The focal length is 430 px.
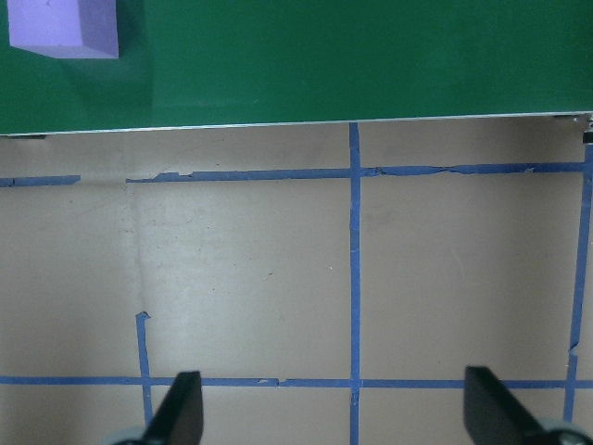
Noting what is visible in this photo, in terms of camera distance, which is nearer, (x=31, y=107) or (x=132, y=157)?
(x=31, y=107)

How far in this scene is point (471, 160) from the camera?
1.463ft

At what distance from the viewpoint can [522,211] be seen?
0.450 metres

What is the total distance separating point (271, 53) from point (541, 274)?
36.0 cm

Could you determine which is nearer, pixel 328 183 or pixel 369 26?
pixel 369 26

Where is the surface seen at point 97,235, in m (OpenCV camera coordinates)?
(-0.229, 0.015, 0.484)

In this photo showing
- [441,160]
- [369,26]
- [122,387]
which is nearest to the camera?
[369,26]

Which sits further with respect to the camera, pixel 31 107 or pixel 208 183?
pixel 208 183

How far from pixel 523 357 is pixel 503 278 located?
95 millimetres

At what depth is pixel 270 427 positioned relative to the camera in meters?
0.507

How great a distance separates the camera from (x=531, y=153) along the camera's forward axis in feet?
1.446

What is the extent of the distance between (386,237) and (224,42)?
0.829ft

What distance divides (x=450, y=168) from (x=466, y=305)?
0.151 meters

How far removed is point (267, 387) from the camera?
0.500 meters

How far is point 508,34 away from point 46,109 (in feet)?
1.352

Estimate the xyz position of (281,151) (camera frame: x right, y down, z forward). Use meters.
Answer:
(-0.020, -0.075, 0.456)

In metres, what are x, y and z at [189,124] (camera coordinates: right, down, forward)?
(-0.099, -0.087, 0.384)

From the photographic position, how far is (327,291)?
477mm

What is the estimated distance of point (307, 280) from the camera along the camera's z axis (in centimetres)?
47.7

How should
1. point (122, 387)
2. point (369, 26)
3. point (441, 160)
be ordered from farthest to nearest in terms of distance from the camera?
point (122, 387) > point (441, 160) > point (369, 26)

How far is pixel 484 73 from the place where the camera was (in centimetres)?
36.5

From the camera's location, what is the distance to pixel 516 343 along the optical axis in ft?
1.551

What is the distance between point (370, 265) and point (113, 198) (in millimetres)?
293
